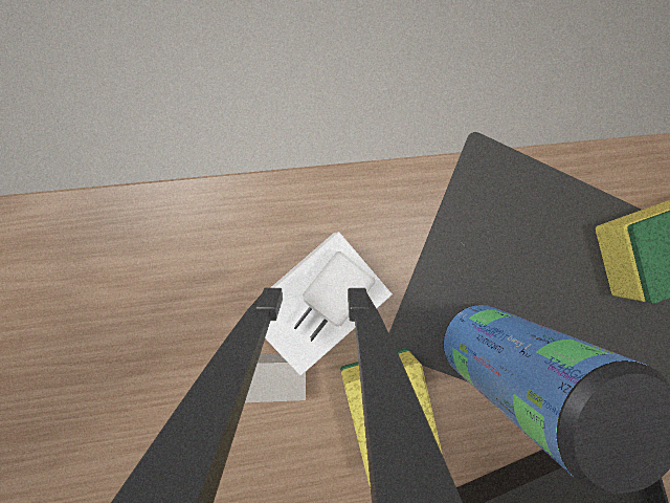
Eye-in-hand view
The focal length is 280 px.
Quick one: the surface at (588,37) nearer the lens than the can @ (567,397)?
No
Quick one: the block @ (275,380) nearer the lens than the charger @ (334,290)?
No
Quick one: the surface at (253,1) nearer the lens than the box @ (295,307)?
No
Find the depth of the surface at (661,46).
124.0 centimetres
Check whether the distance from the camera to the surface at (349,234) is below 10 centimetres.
No
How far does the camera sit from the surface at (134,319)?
22.5 centimetres
